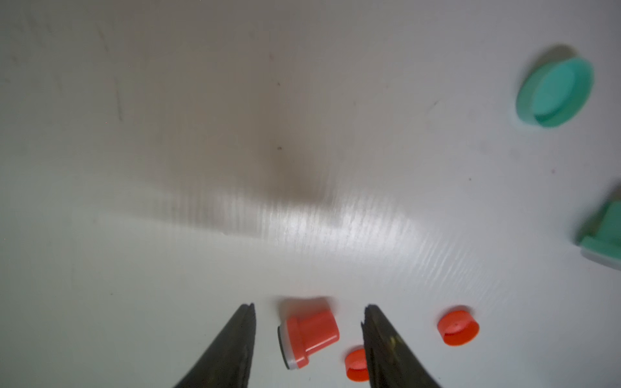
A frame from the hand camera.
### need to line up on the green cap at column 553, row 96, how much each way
right by 11.2 centimeters, up by 8.1 centimeters

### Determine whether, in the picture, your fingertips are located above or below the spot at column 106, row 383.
above

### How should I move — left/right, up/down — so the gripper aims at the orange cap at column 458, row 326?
right by 11.0 centimeters, down by 6.7 centimeters

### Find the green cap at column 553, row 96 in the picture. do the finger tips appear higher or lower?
lower

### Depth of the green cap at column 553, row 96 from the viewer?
9.9 centimeters

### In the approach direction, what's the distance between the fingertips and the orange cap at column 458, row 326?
3.9 centimeters

